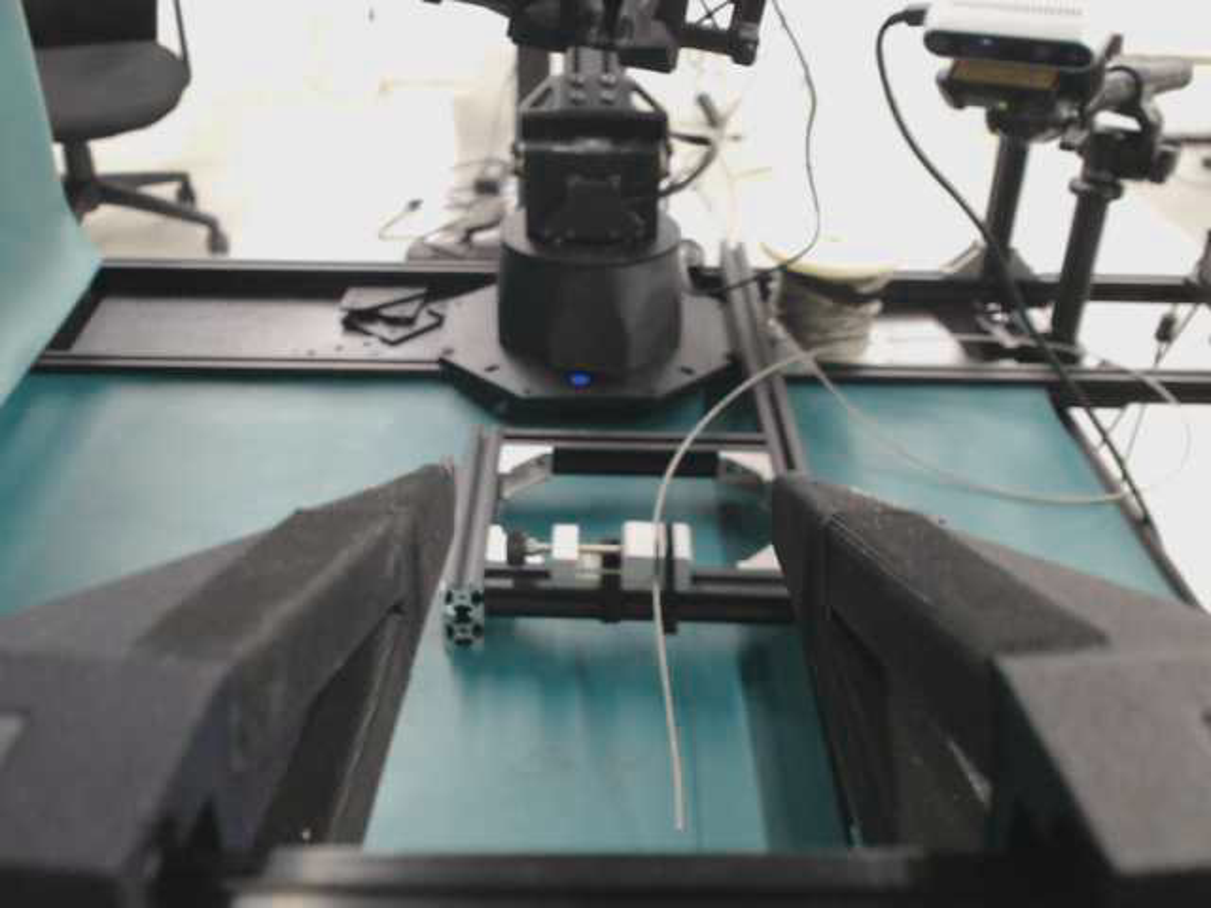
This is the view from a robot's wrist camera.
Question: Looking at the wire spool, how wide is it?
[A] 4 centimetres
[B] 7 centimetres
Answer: [B] 7 centimetres

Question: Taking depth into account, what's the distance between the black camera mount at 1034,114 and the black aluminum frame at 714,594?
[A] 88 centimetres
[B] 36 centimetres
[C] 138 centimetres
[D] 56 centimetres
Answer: [B] 36 centimetres

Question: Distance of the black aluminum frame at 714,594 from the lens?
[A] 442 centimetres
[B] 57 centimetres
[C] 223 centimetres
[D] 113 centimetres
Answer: [B] 57 centimetres

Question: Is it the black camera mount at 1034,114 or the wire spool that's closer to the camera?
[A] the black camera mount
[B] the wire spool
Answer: [A] the black camera mount

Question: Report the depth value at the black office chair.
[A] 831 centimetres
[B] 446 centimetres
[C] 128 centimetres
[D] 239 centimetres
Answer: [D] 239 centimetres

